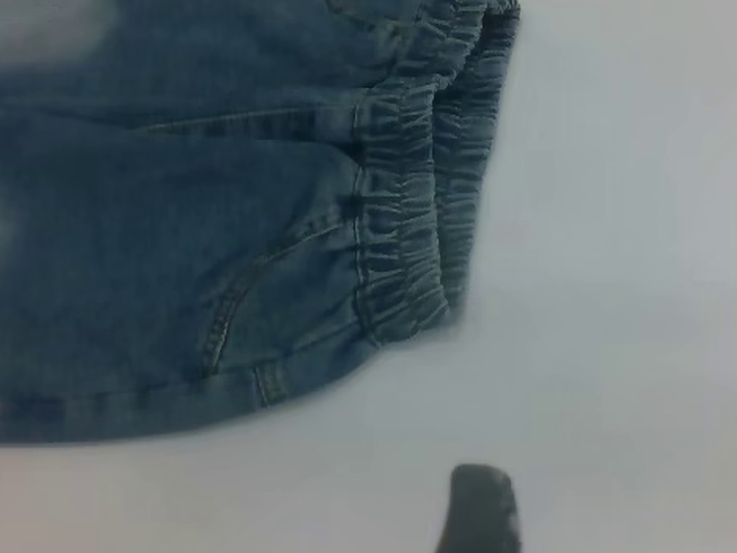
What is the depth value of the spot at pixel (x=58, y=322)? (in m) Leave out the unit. 0.503
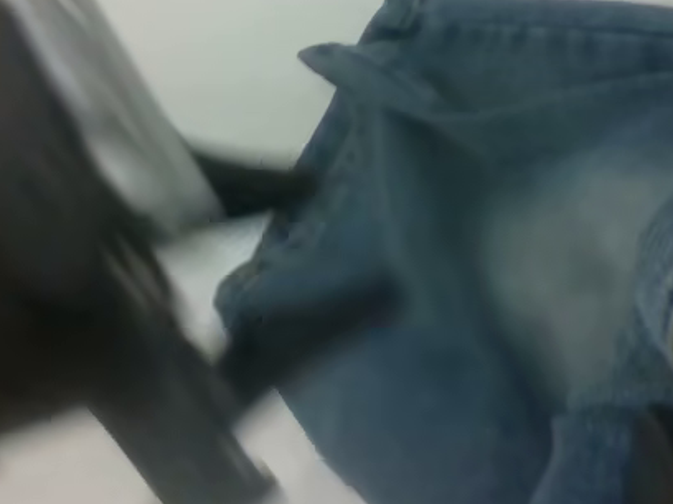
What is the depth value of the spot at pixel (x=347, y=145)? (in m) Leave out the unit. 0.457
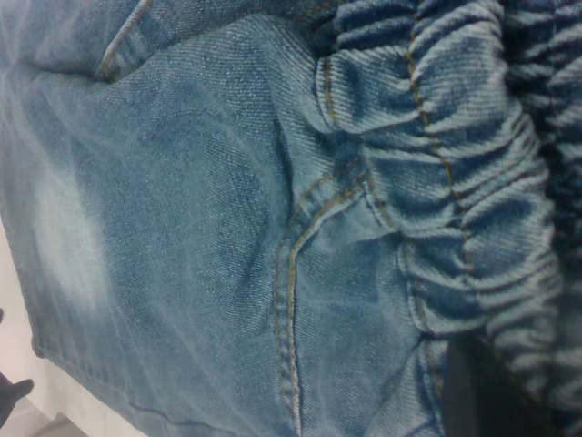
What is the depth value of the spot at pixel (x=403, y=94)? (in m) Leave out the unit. 0.119
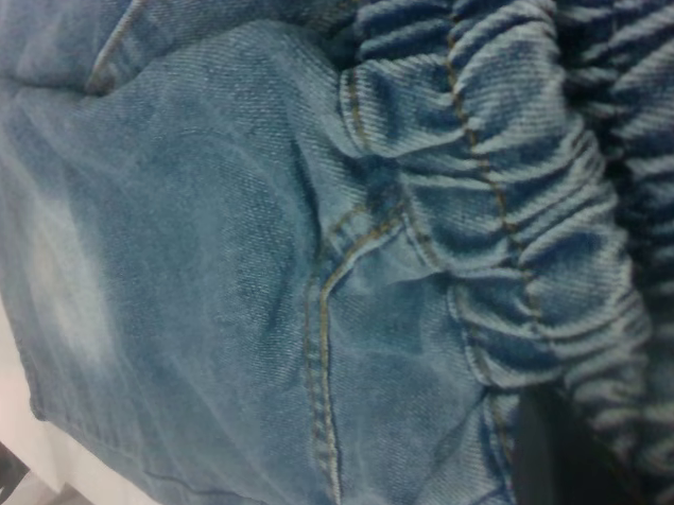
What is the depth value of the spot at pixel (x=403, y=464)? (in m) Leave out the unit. 0.165
